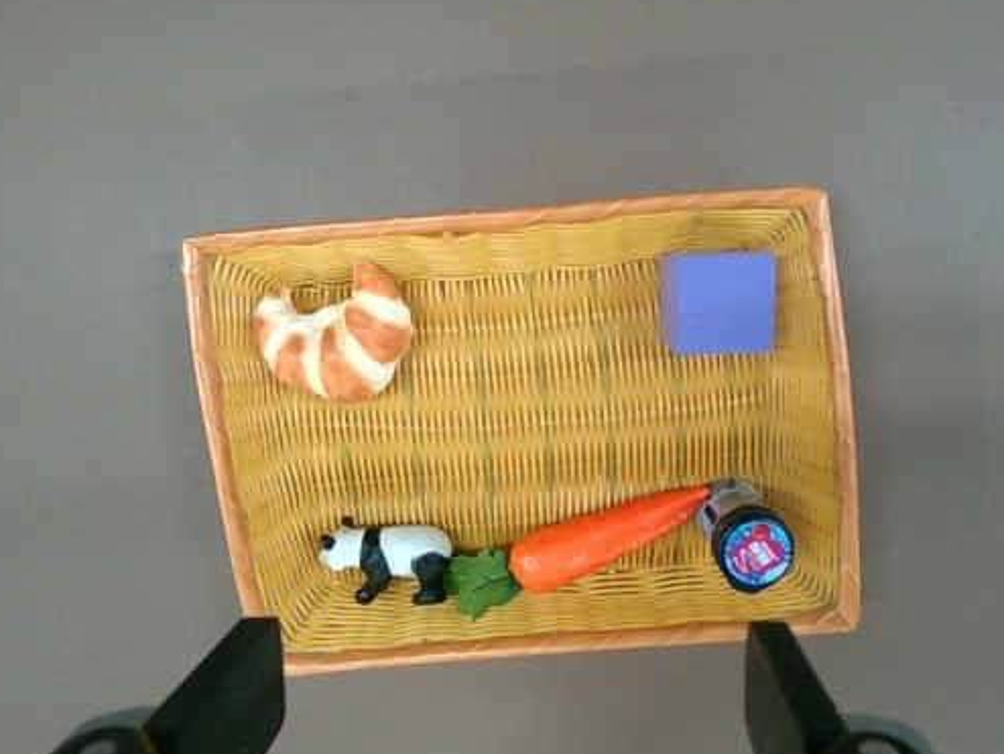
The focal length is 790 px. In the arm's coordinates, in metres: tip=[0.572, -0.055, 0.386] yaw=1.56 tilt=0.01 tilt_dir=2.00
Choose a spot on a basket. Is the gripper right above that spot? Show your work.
Basket: pixel (537, 407)
Spot straight below the gripper: (543, 414)
Offset right in the image ≈ -0.004 m
Offset up in the image ≈ 0.005 m
Image right, in the arm's axes = (cos(yaw), sin(yaw)) = (cos(1.56), sin(1.56)) = (0.011, 1.000)
Image up, in the arm's axes = (-sin(yaw), cos(yaw)) = (-1.000, 0.011)
Move = offset right * image right + offset up * image up = -0.004 * (0.011, 1.000) + 0.005 * (-1.000, 0.011) = (-0.005, -0.004) m
Goal = tip + move = (0.572, -0.055) + (-0.005, -0.004) = (0.567, -0.059) m
Distance to move = sqrt((-0.005)^2 + (-0.004)^2) = 0.006 m
Lined up (within 0.02 m)? 0.006 < 0.02, so yes
